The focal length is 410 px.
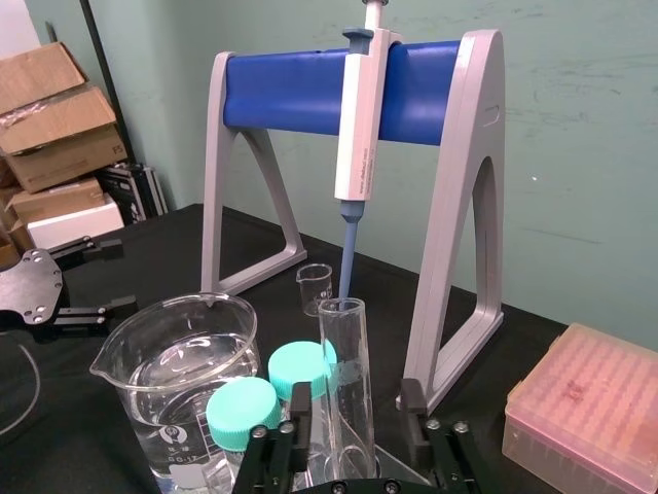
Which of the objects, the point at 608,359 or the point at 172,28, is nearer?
the point at 608,359

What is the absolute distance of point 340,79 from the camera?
32.8 centimetres

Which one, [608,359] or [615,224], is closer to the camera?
[608,359]

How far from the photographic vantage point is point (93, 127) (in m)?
1.574

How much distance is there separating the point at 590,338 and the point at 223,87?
0.414 m

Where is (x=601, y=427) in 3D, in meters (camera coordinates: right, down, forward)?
(0.166, 0.107, 0.247)

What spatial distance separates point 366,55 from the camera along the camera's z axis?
0.278m

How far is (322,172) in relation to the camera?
97.0 cm

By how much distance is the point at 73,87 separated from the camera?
5.053ft

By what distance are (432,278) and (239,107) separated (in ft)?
0.883

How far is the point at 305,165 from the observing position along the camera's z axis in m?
1.001

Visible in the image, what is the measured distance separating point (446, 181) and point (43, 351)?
0.449m

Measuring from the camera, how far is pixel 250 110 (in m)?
0.406

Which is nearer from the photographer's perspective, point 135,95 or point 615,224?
point 615,224

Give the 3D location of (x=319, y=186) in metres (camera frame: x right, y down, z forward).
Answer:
(-0.034, -0.164, 0.998)

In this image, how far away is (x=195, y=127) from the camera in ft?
4.349

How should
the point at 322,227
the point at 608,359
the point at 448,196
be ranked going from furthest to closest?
the point at 322,227
the point at 608,359
the point at 448,196

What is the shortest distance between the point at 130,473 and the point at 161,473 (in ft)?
0.206

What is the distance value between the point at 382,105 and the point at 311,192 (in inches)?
28.72

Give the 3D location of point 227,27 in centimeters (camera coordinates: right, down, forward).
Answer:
(-26.8, -57.7, 102.4)

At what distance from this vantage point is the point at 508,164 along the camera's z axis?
0.669m

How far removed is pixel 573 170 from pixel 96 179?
1735mm

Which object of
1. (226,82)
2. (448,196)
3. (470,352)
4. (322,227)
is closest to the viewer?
(448,196)
